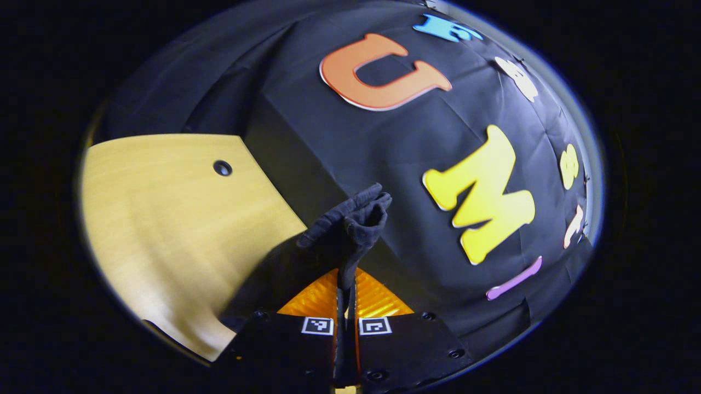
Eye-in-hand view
[request] Tell me if the spot at (211, 154) is beyond 57 centimeters from the camera. True or false?
[reply] False
[request] Say the depth of the spot at (404, 260). Report lengths in centimetres.
[reply] Roughly 41.6 centimeters
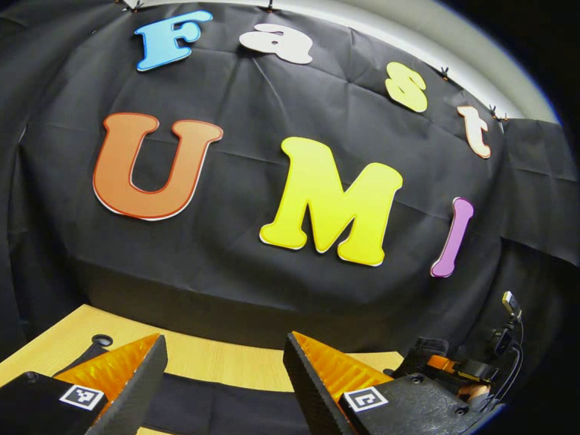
[request] Tell me if the spot at (343, 120) is beyond 80 centimeters from the camera. True or false?
[reply] False
[request] Say the depth of the spot at (81, 149). Report lengths in centimetres.
[reply] Roughly 44.6 centimeters
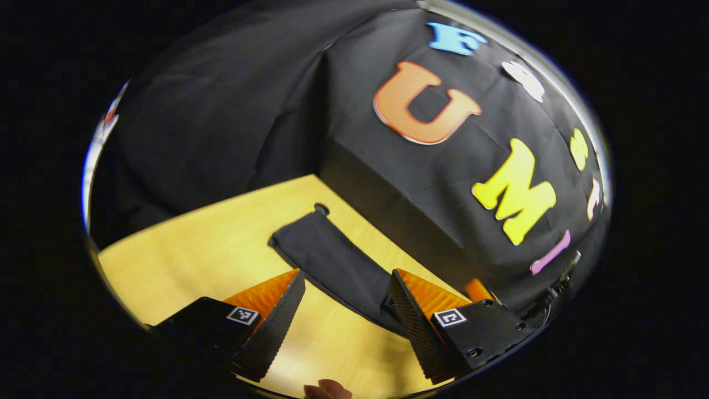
[request] Tell me if the spot at (328, 249) is beyond 20 centimeters from the camera. True or false?
[reply] True
[request] Say the depth of the spot at (293, 151). Report lengths in centimetres.
[reply] Roughly 65.0 centimeters
